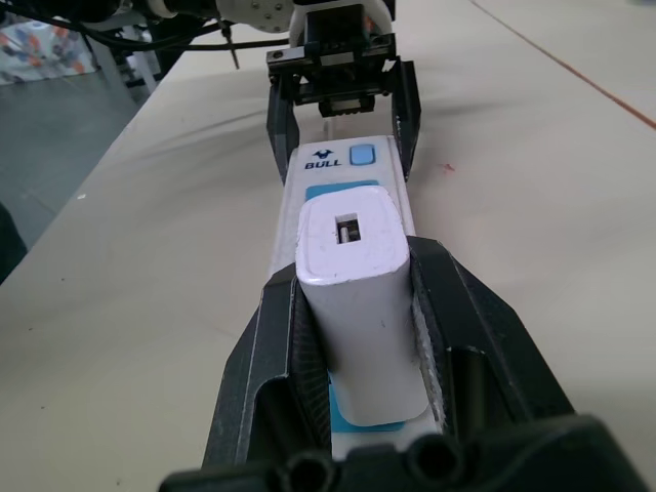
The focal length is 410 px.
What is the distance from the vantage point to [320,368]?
0.259 feet

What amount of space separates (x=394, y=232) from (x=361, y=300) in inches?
0.64

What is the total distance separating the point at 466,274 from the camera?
0.074 meters

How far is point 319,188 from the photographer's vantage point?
0.185m

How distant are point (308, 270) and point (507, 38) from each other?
403 mm

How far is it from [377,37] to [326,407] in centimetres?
20.3

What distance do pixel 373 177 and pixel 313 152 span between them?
0.136ft

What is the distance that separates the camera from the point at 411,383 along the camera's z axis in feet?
0.303

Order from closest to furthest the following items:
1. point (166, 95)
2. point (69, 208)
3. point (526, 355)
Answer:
point (526, 355)
point (69, 208)
point (166, 95)

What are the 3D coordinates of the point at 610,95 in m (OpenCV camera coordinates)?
(0.192, -0.100, 0.268)

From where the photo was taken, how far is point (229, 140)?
1.020 ft

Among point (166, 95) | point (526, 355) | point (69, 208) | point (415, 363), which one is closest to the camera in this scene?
point (526, 355)

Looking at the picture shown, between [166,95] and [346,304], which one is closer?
[346,304]

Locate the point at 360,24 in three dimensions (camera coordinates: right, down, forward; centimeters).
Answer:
(2.0, -11.9, 21.6)

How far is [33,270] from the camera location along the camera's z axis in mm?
221

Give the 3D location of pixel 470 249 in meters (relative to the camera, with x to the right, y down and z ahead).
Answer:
(0.064, 0.002, 0.174)

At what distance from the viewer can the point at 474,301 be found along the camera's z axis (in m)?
0.067

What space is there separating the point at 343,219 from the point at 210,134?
264 millimetres

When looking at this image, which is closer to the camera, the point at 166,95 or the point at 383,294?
the point at 383,294

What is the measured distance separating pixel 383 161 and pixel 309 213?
10.7cm

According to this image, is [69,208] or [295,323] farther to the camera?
[69,208]

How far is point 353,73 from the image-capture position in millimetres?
229

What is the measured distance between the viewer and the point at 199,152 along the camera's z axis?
30.4cm
